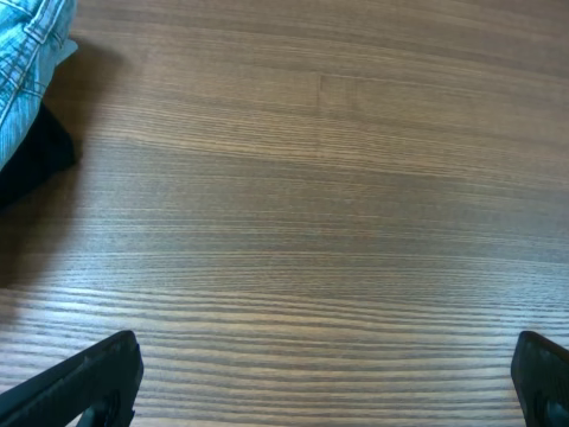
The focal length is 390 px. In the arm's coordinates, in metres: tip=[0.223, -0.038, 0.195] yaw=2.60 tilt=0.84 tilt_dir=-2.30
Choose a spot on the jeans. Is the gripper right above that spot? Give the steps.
Jeans: pixel (10, 33)
Where the gripper would land: (271, 356)
Error right in the picture ≈ -0.191 m
Error up in the picture ≈ 0.200 m
Picture right, in the arm's axes = (cos(yaw), sin(yaw)) = (cos(2.60), sin(2.60)) = (-0.857, 0.516)
Picture up, in the arm's axes = (-sin(yaw), cos(yaw)) = (-0.516, -0.857)
Move = error right × picture right + error up × picture up = -0.191 × (-0.857, 0.516) + 0.200 × (-0.516, -0.857) = (0.060, -0.270) m
New position = tip + move = (0.223, -0.038) + (0.060, -0.270) = (0.283, -0.308) m
Distance to move = √(0.060² + (-0.270)²) = 0.277 m
Lined up (within 0.02 m)? 0.277 ≥ 0.02, so no
